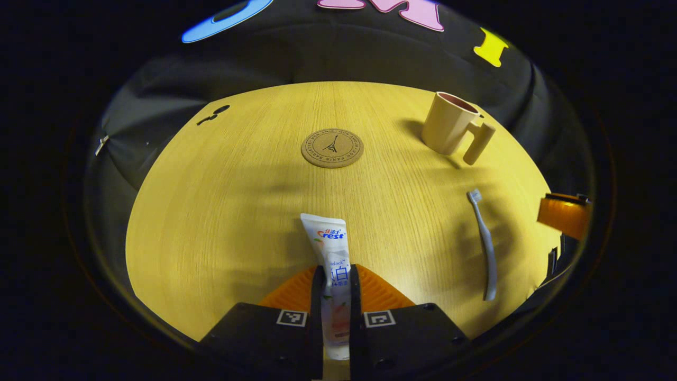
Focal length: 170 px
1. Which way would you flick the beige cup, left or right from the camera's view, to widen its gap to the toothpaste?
right
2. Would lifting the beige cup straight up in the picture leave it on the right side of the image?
yes
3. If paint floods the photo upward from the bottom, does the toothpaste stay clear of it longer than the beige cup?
no
